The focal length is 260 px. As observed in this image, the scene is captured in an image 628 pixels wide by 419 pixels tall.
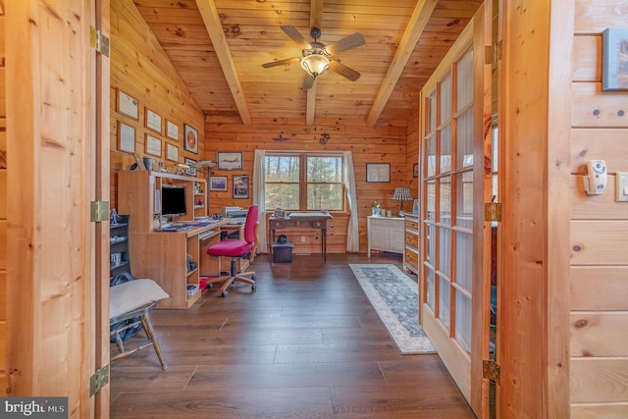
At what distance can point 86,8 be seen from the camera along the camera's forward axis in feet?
3.52

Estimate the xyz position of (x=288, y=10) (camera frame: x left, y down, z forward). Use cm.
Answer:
(29, -232, 300)

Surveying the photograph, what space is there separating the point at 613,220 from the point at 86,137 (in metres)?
2.11

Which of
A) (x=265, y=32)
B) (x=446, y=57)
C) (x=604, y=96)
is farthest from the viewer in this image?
(x=265, y=32)

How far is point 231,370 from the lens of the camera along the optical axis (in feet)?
5.43

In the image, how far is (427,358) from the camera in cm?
178

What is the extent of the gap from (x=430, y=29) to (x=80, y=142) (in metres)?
3.75

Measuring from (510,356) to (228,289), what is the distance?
2765 mm

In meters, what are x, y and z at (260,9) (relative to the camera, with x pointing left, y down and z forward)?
(0.62, -2.32, 2.98)

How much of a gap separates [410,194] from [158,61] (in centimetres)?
451

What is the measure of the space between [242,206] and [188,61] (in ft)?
8.40

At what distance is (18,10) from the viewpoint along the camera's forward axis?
35.1 inches

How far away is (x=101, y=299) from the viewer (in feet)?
3.79

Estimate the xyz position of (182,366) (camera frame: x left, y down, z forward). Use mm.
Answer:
(868, 1033, 1693)

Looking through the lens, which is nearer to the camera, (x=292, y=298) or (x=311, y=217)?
(x=292, y=298)

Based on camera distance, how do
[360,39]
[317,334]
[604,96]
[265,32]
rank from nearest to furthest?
[604,96], [317,334], [360,39], [265,32]

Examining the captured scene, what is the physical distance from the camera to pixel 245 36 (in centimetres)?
333

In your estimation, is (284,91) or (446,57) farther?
(284,91)

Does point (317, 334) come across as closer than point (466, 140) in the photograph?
No

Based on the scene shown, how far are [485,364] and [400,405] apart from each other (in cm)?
50

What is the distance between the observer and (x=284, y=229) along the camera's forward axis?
17.1 feet

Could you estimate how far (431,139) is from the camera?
2.00m

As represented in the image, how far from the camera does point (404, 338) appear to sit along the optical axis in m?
2.01
